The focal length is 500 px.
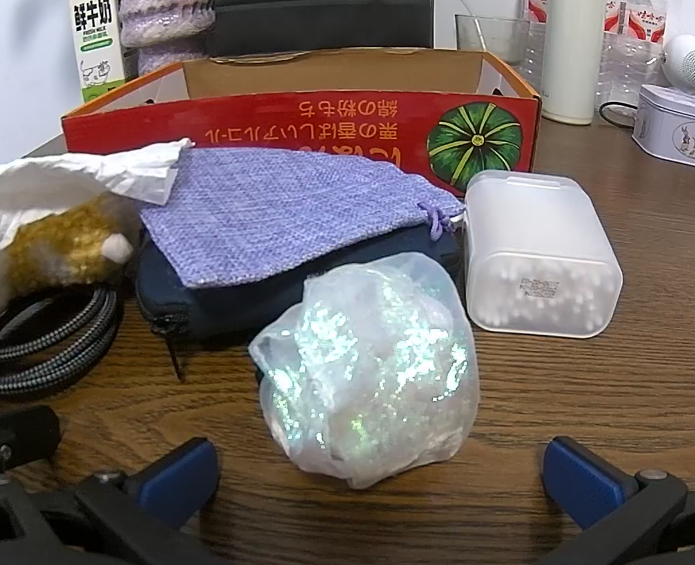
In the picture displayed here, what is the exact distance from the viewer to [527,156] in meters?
0.293

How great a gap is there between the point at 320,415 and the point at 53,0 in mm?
876

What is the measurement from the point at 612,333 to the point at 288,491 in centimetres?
15.2

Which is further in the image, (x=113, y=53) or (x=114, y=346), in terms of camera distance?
(x=113, y=53)

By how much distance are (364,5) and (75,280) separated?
0.443 meters

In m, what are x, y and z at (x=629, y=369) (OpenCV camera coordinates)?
(0.115, 0.034, 0.180)

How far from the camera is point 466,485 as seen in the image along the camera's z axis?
143mm

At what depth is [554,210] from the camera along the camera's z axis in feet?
0.682

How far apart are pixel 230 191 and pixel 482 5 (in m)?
0.529

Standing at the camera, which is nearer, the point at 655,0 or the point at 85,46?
the point at 655,0

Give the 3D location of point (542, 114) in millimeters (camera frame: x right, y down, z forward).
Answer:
(213, -190, 507)

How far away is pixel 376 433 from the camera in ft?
0.383

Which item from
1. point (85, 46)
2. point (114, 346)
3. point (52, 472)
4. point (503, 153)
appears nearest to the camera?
point (52, 472)

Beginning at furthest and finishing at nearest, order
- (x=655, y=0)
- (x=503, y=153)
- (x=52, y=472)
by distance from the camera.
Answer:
1. (x=655, y=0)
2. (x=503, y=153)
3. (x=52, y=472)

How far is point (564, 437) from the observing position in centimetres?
12.1

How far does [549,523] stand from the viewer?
12.8 centimetres

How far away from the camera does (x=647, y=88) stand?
0.415 meters

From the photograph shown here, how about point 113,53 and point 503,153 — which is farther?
point 113,53

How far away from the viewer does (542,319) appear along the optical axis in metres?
0.195

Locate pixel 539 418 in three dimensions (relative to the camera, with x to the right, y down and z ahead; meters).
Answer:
(0.068, 0.047, 0.163)

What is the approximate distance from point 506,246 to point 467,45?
1.417 feet

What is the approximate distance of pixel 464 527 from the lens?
0.428 feet

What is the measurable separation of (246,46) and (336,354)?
532mm
